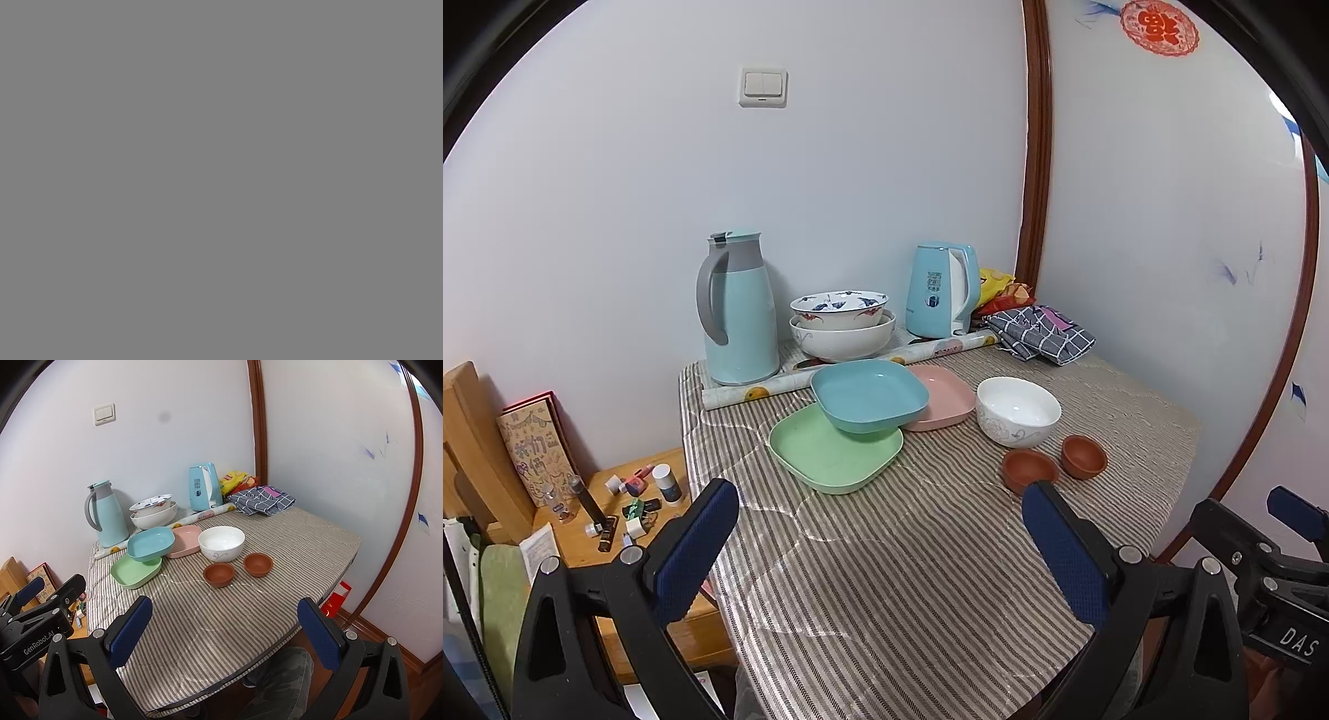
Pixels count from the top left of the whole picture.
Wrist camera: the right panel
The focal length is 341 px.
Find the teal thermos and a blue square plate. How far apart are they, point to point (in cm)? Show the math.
Teal thermos: at (739, 321), depth: about 48.2 cm
Blue square plate: at (868, 395), depth: about 46.7 cm
Gap across the image: about 22.6 cm
Depth gap = 48.2 - 46.7 = 1.5 cm
Distance = sqrt(gap across the image^2 + depth gap^2) = sqrt(22.6^2 + 1.5^2) = 22.6 cm
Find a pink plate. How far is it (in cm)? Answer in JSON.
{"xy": [942, 399], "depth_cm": 53.2}
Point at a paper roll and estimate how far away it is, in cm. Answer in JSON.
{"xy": [790, 383], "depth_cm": 51.6}
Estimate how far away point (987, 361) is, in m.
0.671
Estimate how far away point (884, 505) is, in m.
0.350
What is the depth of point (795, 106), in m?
0.458
